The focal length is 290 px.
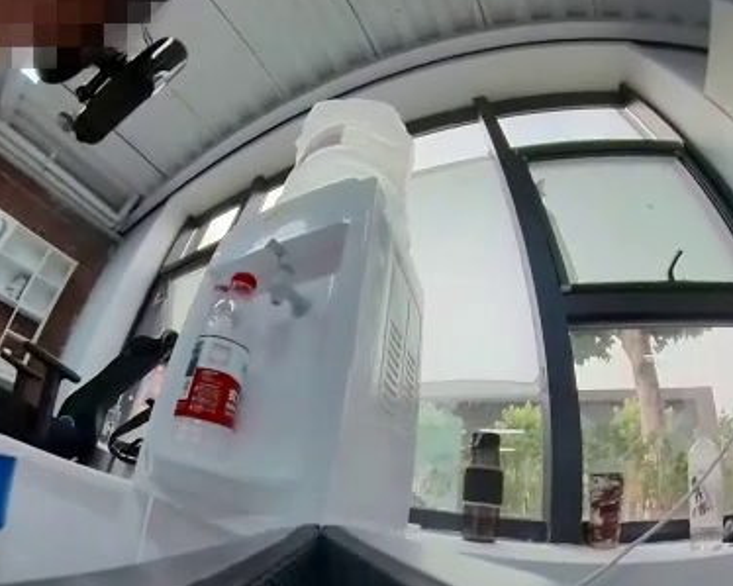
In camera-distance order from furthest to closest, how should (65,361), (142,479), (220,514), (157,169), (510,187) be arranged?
1. (157,169)
2. (65,361)
3. (510,187)
4. (142,479)
5. (220,514)

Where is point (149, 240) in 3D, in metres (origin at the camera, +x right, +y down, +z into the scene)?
(-1.801, -0.545, 2.196)

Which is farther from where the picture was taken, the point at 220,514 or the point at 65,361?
the point at 65,361

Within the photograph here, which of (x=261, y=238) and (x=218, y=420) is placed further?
(x=261, y=238)

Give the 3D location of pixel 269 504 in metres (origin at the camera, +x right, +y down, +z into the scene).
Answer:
(-0.073, 0.160, 0.180)

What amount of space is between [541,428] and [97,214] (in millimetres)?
3811

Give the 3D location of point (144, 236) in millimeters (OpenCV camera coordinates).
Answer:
(-1890, -597, 2226)

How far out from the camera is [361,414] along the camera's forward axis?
0.821 ft

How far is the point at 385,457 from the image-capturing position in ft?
0.956

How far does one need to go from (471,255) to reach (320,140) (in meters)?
0.697

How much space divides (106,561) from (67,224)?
11.805 ft

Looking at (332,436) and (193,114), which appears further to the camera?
(193,114)

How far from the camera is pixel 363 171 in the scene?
0.559 meters

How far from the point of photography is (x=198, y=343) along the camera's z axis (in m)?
0.283

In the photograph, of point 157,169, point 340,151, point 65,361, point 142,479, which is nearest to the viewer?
point 142,479

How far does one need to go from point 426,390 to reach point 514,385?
256mm

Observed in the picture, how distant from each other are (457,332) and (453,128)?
140.8cm

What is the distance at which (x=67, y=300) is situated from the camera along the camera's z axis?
2.135 metres

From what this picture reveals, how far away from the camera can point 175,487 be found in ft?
0.690

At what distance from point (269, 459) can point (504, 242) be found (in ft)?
3.649

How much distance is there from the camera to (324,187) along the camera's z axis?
1.412 ft

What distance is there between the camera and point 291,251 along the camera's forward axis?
1.227 ft

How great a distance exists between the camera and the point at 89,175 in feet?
7.965
